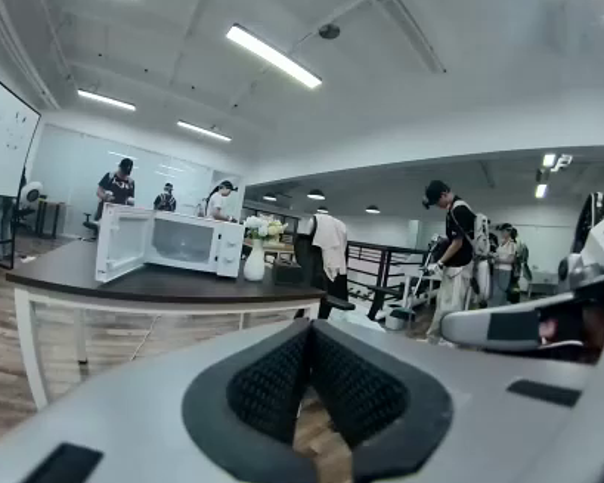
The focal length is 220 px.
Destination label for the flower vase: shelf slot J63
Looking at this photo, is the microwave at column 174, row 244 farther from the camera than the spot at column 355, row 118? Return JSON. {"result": false}
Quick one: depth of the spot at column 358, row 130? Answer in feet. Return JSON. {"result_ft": 11.1}
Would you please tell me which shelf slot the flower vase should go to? The flower vase should go to shelf slot J63.
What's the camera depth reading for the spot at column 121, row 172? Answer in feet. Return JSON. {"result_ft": 8.2}
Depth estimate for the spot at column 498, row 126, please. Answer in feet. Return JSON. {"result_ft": 6.0}
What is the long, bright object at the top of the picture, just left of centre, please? A ceiling light
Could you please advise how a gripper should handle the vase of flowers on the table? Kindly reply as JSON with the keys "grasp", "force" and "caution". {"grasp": "around the body of the vase, below the flowers", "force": "gentle but secure", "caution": "keep it upright and avoid crushing the flowers or bumping nearby objects"}
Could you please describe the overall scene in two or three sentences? This is a large indoor workspace with several people standing in the background, some of them wearing caps. In front of the gripper is a dark-topped table with white legs, holding a white microwave with its door open and a white vase of flowers. A chair with a pale pink cloth draped over it stands just beyond the table.
